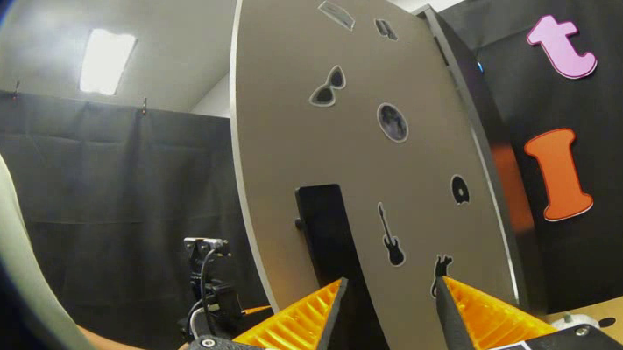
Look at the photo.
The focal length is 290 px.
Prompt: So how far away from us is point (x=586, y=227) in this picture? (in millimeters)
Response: About 561 millimeters

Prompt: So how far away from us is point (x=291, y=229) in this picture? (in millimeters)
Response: About 185 millimeters

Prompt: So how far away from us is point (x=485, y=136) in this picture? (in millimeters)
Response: About 386 millimeters

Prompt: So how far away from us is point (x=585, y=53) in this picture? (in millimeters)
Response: About 539 millimeters

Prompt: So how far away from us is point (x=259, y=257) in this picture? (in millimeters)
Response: About 166 millimeters

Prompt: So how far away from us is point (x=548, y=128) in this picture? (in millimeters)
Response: About 669 millimeters

